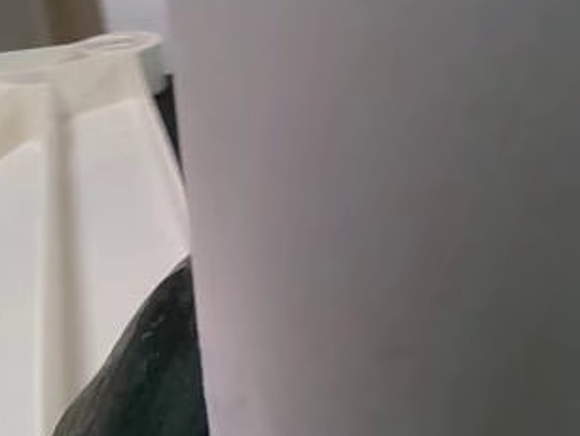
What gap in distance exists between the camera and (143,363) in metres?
0.066

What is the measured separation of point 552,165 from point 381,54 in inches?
0.51

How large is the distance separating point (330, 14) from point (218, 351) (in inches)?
1.04

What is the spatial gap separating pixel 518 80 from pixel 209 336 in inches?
1.17

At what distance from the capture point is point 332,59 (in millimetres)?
46

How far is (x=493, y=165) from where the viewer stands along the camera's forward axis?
47mm

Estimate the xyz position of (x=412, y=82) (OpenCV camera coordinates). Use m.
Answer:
(0.007, -0.008, 0.046)

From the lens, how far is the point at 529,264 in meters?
0.050

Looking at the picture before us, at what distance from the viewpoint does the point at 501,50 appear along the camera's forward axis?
0.145 feet

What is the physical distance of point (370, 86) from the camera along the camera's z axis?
4.6cm

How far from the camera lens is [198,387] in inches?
2.48

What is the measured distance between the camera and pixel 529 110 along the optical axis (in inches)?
1.80

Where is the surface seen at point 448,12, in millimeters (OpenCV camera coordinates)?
(9, -12, 43)

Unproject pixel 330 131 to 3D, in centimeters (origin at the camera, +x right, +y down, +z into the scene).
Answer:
(0.3, -0.5, 4.8)

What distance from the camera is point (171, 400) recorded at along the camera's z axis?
0.062 m
